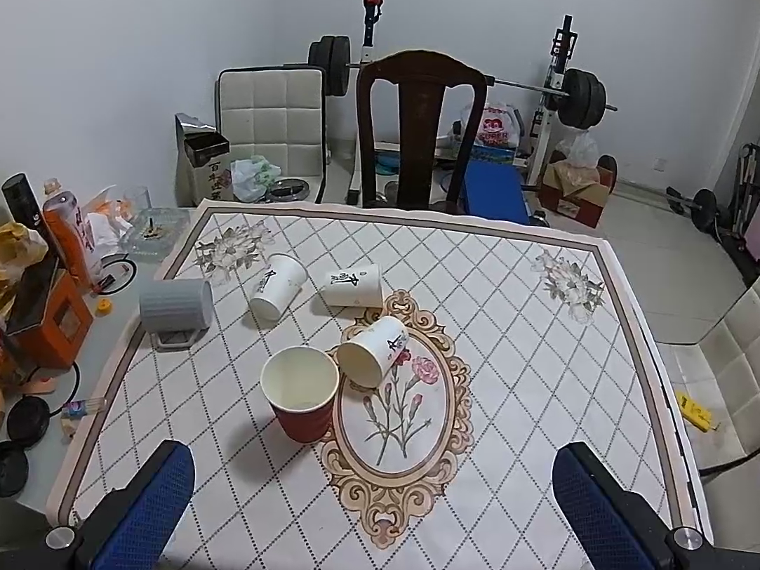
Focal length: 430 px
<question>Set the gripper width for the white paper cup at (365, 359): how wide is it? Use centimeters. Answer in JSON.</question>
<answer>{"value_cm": 6.2}</answer>
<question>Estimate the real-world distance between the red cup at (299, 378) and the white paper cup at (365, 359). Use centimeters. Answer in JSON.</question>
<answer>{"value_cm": 10.7}</answer>
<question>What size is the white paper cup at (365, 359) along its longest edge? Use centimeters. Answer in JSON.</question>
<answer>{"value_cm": 10.7}</answer>
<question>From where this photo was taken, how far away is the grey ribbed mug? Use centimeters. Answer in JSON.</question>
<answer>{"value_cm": 59.9}</answer>
